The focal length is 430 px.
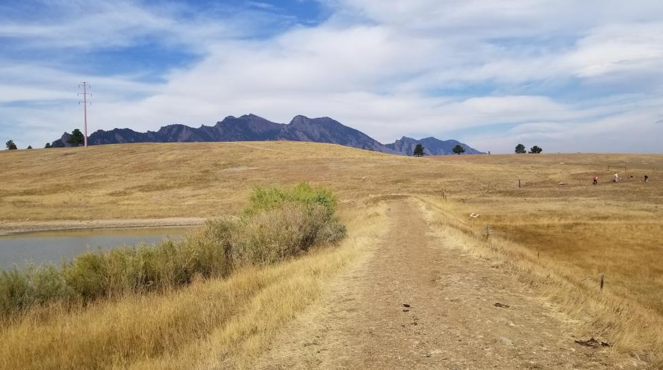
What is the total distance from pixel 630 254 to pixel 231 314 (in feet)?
81.5

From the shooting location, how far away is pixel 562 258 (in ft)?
79.8

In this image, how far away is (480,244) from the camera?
18125mm

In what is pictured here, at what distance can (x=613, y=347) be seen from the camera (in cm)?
641

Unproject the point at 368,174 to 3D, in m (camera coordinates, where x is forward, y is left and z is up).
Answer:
(71.00, -6.12, 1.81)

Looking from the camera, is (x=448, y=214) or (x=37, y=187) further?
(x=37, y=187)

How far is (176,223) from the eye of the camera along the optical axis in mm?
48844

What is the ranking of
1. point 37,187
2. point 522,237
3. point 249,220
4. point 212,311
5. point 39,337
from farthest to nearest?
point 37,187 → point 522,237 → point 249,220 → point 212,311 → point 39,337

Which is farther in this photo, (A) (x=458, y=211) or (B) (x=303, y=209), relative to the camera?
(A) (x=458, y=211)

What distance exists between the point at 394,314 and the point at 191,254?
8415 mm

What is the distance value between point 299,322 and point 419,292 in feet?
11.2

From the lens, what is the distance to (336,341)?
6.92 meters

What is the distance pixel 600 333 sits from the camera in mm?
7004

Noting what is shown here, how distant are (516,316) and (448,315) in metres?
1.28

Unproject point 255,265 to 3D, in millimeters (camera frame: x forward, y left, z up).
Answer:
(14891, 2661, -2804)

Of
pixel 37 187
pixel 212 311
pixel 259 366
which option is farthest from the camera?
pixel 37 187

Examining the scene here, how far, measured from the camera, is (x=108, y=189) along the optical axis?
66.4 m

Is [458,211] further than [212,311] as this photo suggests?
Yes

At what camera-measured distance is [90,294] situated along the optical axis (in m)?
11.5

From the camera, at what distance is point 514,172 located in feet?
232

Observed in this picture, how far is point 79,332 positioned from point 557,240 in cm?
2941

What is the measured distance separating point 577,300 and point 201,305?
8.01 m

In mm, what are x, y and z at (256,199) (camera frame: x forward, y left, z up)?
(31875, 5645, -1068)
